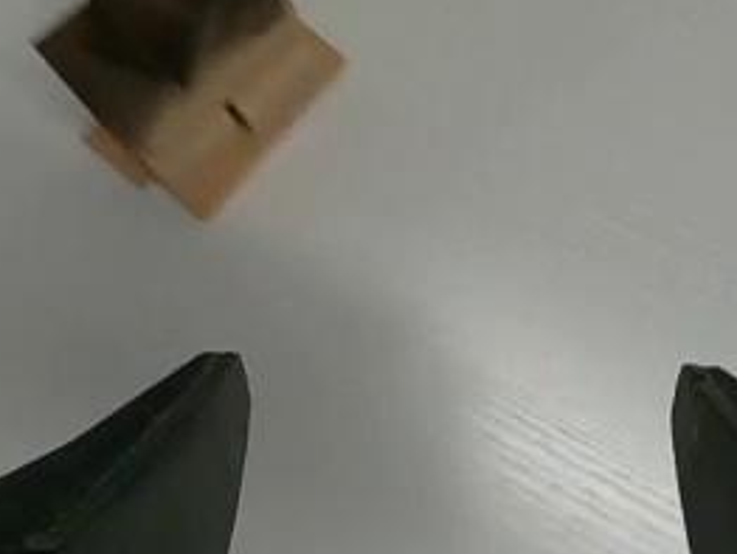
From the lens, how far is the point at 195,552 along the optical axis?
129mm

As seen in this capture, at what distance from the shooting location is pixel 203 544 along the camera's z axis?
0.134 metres

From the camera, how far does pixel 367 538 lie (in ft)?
1.252

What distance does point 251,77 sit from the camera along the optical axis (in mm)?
339

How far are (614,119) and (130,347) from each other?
188mm

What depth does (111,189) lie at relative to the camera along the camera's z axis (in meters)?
0.393

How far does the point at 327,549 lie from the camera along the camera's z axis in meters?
0.381

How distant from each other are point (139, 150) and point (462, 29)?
0.138 m

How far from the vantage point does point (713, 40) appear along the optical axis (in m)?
0.394

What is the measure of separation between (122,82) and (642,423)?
210mm

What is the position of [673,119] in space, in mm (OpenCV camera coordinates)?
(111, -57, 392)

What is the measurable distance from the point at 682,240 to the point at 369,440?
0.131 meters

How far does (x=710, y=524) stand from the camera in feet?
0.416

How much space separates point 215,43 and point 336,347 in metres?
0.127

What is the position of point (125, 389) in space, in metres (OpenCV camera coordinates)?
(-0.082, 0.038, 0.387)

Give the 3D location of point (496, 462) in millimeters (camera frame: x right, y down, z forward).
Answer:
(45, 64, 383)

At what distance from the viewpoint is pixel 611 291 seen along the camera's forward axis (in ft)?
1.270

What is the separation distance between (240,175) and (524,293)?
10.7 cm
